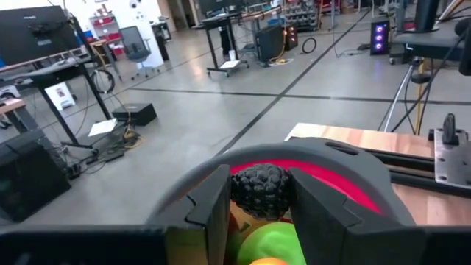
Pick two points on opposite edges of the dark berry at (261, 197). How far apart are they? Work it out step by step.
Actual size ≈ 2.3 cm
Endpoints: (261, 163), (261, 218)
Size in pixels = 218 - 163 = 55 px
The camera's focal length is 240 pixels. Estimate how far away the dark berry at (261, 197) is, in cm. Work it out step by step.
Depth = focal length * actual size / size in pixels = 240 * 2.3 / 55 = 10.0 cm
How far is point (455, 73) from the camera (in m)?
2.57
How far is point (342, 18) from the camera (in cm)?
579.9
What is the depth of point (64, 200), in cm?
207.1
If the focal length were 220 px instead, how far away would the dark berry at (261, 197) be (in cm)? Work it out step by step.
Depth = focal length * actual size / size in pixels = 220 * 2.3 / 55 = 9.2 cm
